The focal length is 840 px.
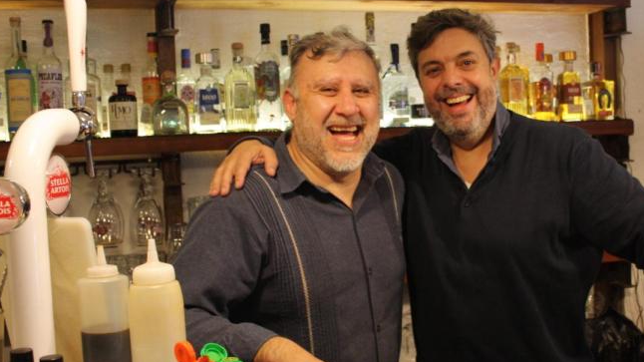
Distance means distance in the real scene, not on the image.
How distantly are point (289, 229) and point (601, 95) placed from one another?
6.21ft

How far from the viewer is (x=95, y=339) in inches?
46.7

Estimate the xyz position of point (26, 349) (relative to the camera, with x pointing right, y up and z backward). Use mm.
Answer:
(-330, -188, -966)

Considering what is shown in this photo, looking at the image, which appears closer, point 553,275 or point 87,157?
point 87,157

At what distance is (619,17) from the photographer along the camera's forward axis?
3.16 meters

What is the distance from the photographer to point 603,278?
10.6 ft

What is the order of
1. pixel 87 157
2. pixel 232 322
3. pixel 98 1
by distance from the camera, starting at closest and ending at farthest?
pixel 87 157 < pixel 232 322 < pixel 98 1

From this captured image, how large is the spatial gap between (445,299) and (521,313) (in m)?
0.17

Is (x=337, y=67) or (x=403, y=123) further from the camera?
(x=403, y=123)

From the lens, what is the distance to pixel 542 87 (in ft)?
9.99

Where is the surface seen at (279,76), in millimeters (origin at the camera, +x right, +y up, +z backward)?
(-142, 353, -2838)

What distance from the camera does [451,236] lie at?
6.15 feet

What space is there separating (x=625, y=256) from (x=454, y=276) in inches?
15.9

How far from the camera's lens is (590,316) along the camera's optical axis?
126 inches

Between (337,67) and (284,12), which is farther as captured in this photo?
(284,12)

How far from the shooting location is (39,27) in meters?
2.74

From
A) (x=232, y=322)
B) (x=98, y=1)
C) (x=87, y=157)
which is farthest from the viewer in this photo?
(x=98, y=1)

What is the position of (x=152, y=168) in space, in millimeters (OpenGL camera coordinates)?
(-557, 43, -2803)

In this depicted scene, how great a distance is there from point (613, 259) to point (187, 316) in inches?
77.6

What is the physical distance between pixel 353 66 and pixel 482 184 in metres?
0.42

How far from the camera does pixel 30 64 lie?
8.87ft

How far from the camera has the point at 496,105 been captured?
1.99 metres

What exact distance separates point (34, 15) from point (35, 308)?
1825 mm
